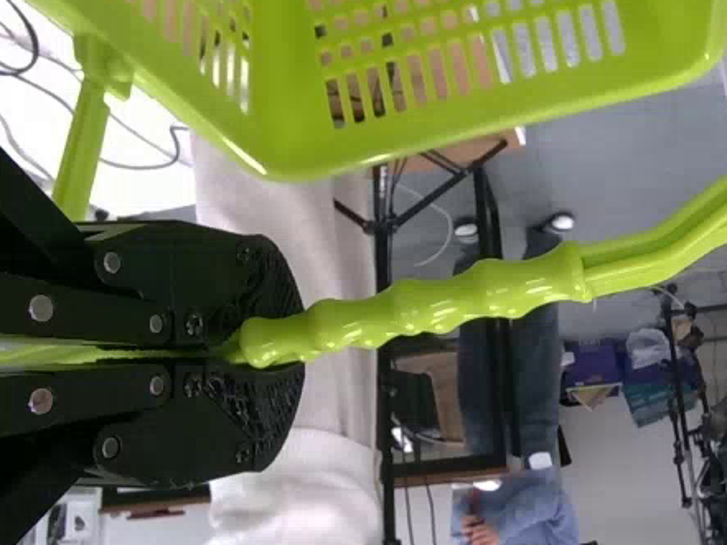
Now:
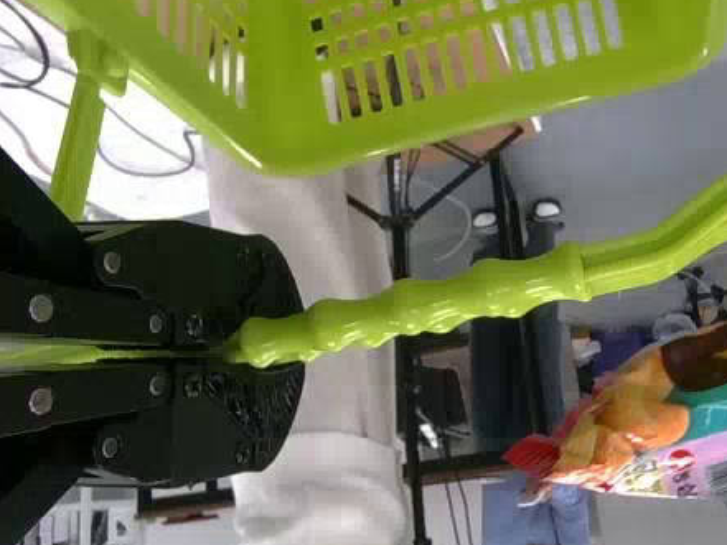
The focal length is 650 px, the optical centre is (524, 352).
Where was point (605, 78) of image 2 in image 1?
moved
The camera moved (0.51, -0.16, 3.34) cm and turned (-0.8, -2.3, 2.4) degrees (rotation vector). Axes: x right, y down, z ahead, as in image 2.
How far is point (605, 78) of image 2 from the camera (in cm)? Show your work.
Same point in image 1: it moved, so can't triangulate
Depth by eye ≈ 33.7 cm
